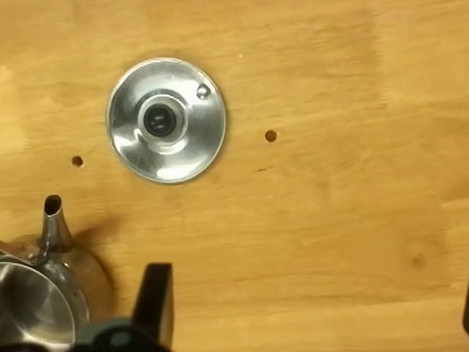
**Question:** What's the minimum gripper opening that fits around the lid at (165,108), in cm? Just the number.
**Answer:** 9.2

